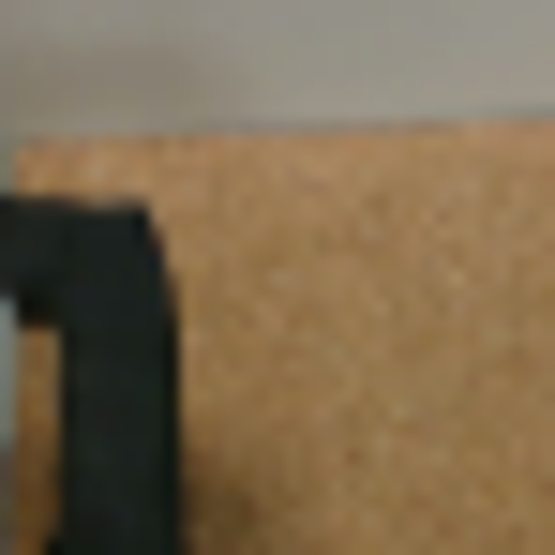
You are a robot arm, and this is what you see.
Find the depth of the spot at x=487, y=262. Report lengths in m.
Approximately 0.586 m.
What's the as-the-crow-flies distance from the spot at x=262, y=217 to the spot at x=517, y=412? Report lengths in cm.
That's roughly 12.4 cm.
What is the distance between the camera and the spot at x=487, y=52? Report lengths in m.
Close to 0.603 m.
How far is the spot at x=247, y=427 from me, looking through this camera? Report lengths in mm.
Looks like 542 mm.
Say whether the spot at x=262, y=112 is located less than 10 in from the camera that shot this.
no
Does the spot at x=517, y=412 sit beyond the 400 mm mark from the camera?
yes
